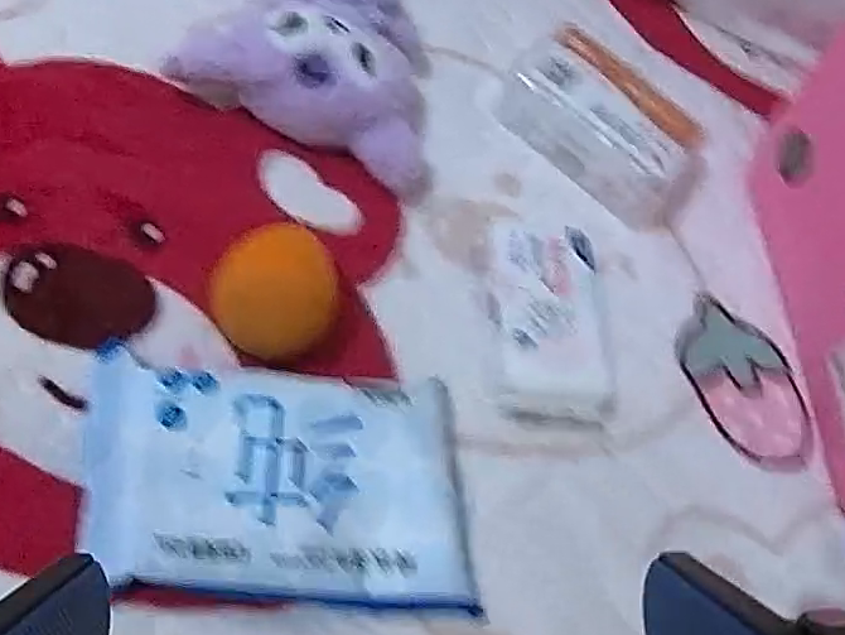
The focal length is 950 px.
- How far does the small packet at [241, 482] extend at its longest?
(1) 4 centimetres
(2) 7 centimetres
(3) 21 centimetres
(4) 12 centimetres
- (4)
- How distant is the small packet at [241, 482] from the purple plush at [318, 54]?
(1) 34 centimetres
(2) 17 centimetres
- (2)
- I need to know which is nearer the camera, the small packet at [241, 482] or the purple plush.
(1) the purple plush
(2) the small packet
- (2)
